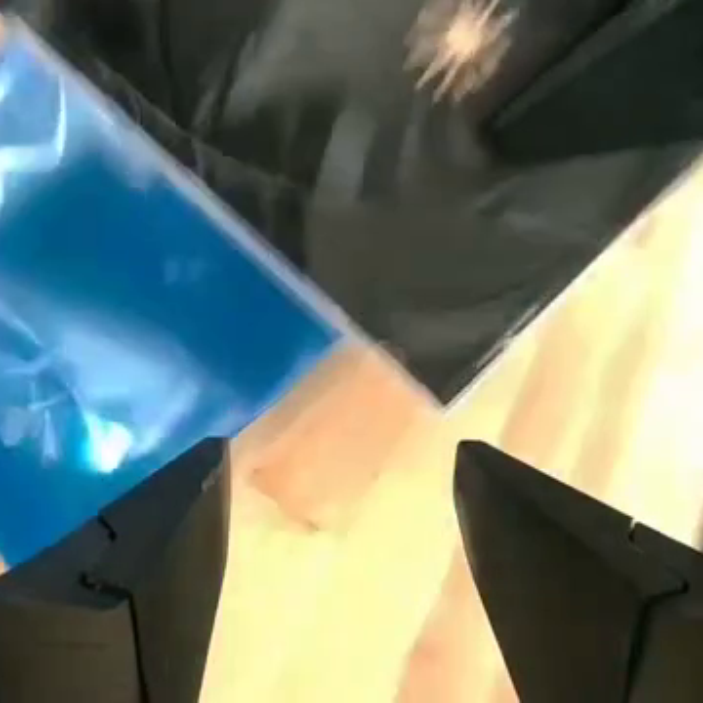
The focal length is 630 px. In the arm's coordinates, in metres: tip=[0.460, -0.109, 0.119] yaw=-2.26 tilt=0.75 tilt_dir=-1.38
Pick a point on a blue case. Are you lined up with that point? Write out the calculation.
Blue case: pixel (32, 334)
Where the gripper would land if lowered vertically: (132, 478)
Offset right in the picture ≈ -0.037 m
Offset up in the picture ≈ 0.046 m
Picture right, in the arm's axes = (cos(yaw), sin(yaw)) = (cos(-2.26), sin(-2.26)) = (-0.636, -0.772)
Picture up, in the arm's axes = (-sin(yaw), cos(yaw)) = (0.772, -0.636)
Move = offset right · picture right + offset up · picture up = -0.037 · (-0.636, -0.772) + 0.046 · (0.772, -0.636) = (0.059, -0.001) m
Goal = tip + move = (0.460, -0.109) + (0.059, -0.001) = (0.519, -0.110) m
Distance to move = √(0.059² + (-0.001)²) = 0.059 m
Lined up (within 0.02 m)? 0.059 ≥ 0.02, so no
